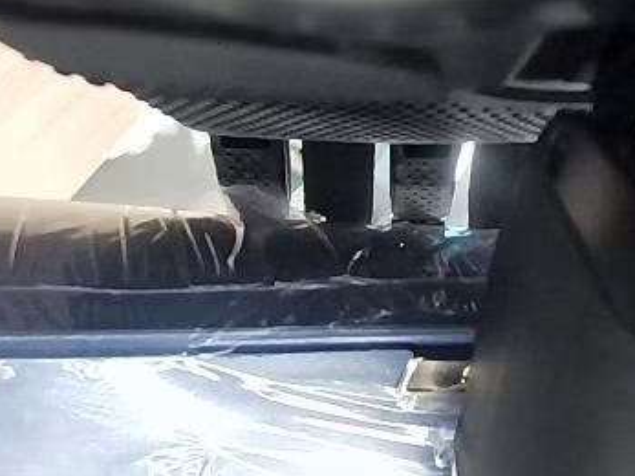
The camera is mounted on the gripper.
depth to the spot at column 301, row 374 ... 0.079 m
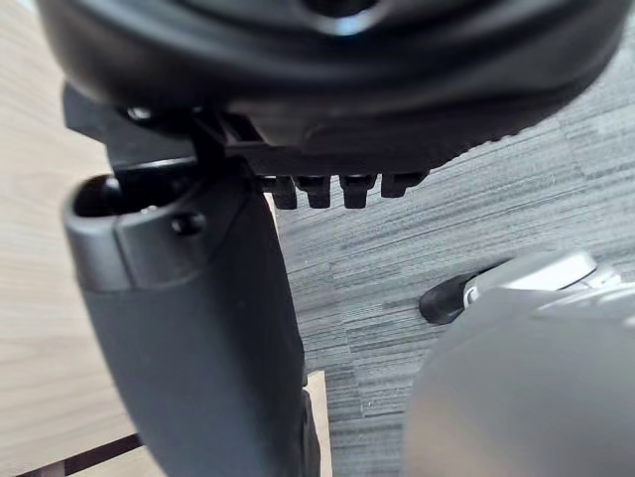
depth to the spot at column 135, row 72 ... 0.044 m
